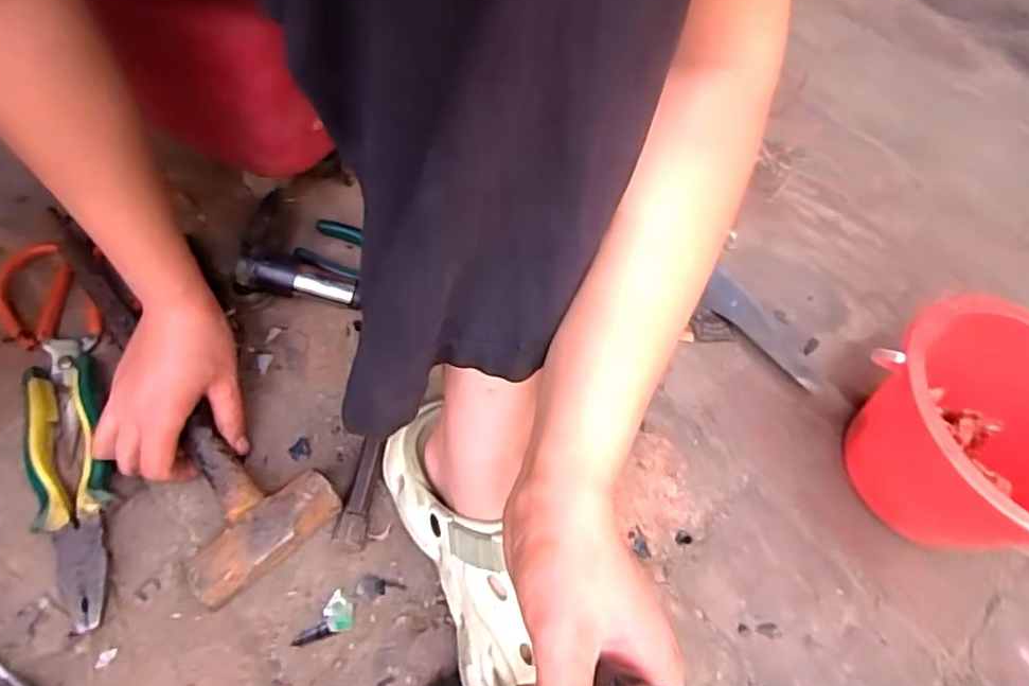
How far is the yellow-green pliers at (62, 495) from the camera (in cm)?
42.8
